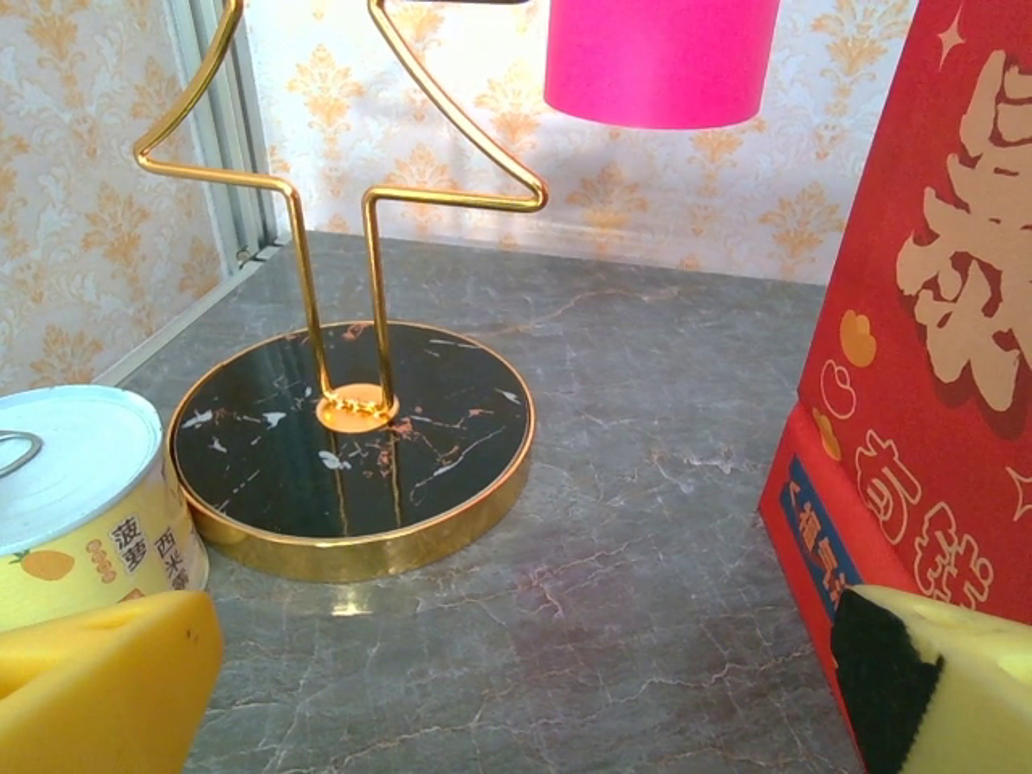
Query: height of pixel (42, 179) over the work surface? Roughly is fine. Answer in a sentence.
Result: Measured up from the work surface, pixel (42, 179) is at 3 inches.
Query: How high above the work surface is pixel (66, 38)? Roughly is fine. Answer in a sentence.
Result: Pixel (66, 38) is 5 inches above the work surface.
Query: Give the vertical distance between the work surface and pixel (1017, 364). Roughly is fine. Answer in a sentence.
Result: Pixel (1017, 364) is 5 inches above the work surface.
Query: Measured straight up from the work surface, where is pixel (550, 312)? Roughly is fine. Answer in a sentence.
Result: Pixel (550, 312) is 0 inches above the work surface.
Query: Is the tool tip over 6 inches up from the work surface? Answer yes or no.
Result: no
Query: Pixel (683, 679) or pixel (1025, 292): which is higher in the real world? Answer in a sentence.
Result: Of pixel (683, 679) and pixel (1025, 292), pixel (1025, 292) is higher.
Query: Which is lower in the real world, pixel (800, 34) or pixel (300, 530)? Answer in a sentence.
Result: Of pixel (800, 34) and pixel (300, 530), pixel (300, 530) is lower.
